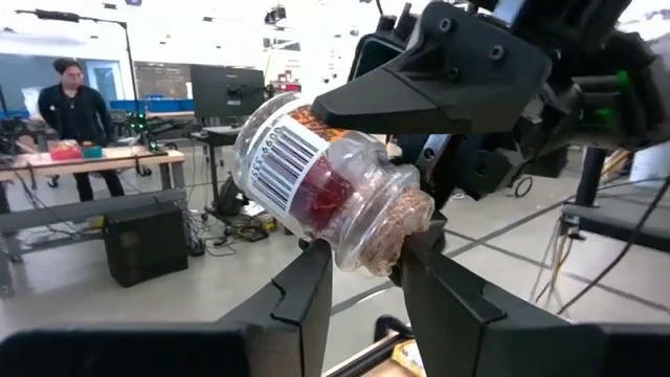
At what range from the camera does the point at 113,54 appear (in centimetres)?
430.4

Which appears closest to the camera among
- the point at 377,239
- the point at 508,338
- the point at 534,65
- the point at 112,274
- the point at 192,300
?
the point at 508,338

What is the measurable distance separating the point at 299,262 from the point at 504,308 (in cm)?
4.6

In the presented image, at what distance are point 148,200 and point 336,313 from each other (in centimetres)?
201.2

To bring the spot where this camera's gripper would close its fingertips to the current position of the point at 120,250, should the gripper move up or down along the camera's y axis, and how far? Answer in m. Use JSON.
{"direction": "down", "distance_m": 0.458}

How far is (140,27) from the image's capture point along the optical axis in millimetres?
4373

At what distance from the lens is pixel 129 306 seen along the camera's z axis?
2514 mm

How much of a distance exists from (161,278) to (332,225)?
326.7cm

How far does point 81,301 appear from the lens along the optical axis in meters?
2.574

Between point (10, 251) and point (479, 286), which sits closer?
point (479, 286)

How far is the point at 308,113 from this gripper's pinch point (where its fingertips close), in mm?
50

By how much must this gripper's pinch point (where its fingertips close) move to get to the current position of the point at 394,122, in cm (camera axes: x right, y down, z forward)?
(0.9, -4.3, 0.5)

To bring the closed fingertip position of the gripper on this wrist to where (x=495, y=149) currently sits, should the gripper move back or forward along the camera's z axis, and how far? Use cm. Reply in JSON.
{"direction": "forward", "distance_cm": 4.4}

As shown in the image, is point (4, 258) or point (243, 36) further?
point (243, 36)

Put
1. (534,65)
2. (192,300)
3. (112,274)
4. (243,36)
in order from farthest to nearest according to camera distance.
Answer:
1. (243,36)
2. (112,274)
3. (192,300)
4. (534,65)

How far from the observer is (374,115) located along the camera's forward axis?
0.111 metres

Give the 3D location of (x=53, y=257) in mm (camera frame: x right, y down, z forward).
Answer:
(-2779, 639, 3280)

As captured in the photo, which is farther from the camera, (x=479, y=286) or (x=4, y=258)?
(x=4, y=258)

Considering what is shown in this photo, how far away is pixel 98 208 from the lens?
289.0cm

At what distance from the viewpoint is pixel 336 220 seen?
0.325 feet

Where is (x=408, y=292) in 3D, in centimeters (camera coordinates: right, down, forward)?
(2.0, 2.9, 9.6)

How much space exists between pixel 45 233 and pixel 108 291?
52.41 inches

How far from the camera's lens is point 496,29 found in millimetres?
122

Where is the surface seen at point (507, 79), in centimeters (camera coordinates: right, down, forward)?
(6.1, -4.1, 12.1)

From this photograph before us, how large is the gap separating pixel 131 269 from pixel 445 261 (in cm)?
328.0

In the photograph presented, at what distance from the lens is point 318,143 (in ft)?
0.345

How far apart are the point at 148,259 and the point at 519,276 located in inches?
122.64
